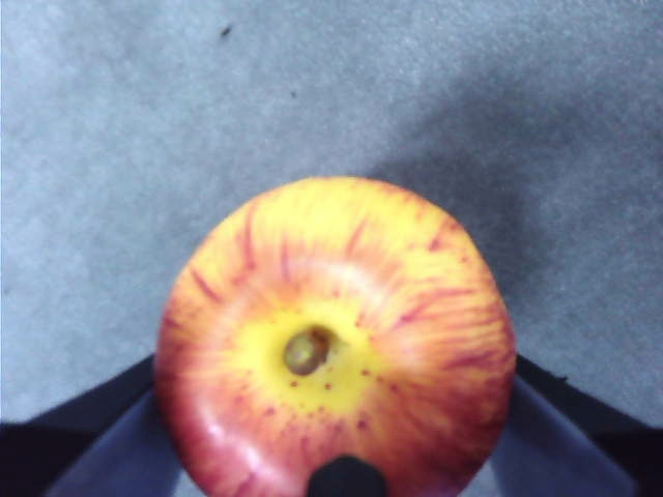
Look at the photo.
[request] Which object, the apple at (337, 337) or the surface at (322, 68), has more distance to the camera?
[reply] the surface at (322, 68)
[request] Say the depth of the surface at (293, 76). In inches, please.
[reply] about 5.4 in
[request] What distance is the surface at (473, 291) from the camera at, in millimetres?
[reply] about 84 mm
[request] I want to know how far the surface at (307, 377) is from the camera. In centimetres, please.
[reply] about 8.4 cm
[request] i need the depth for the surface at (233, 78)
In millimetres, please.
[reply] about 139 mm
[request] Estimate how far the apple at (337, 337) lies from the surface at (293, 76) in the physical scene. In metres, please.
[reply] about 0.087 m
